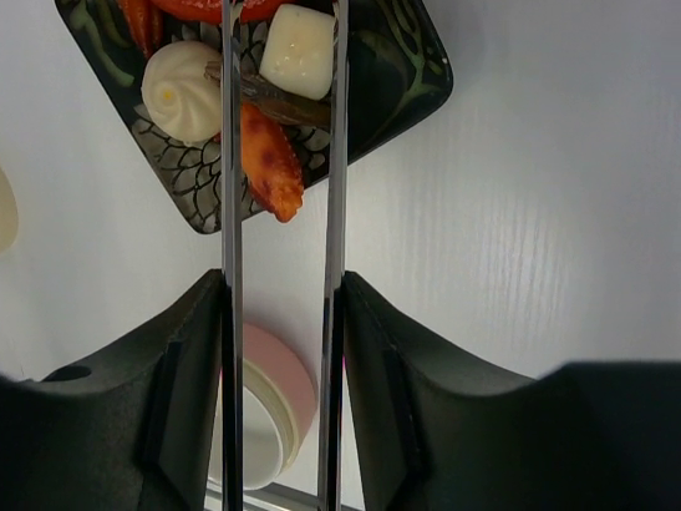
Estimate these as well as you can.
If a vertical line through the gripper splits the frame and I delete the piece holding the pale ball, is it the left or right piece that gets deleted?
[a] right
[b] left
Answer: [b] left
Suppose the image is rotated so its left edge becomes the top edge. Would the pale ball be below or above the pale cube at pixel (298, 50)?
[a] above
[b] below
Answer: [a] above
